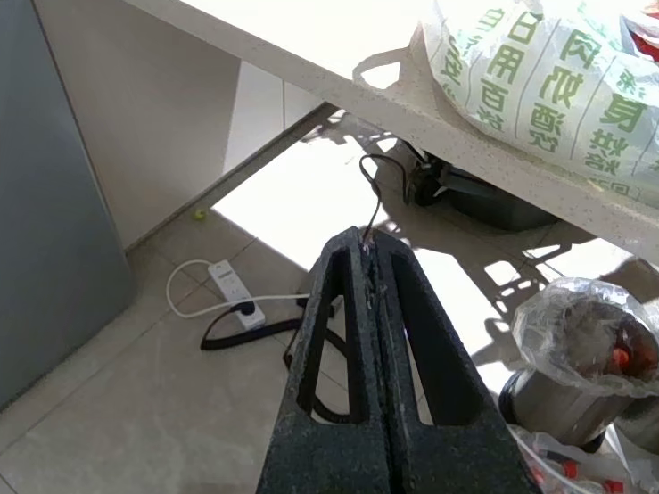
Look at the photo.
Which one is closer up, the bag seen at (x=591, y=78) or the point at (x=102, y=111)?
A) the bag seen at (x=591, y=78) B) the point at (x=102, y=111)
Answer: A
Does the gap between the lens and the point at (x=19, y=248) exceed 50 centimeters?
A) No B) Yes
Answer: B
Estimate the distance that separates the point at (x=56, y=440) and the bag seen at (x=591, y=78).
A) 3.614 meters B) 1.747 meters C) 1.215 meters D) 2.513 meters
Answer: C
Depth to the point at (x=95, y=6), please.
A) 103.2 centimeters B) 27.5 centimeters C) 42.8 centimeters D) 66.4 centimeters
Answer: A
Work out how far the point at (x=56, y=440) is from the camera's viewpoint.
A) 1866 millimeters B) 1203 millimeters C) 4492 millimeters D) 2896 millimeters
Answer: B
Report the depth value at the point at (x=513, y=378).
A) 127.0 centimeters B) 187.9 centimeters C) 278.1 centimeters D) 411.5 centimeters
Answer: A
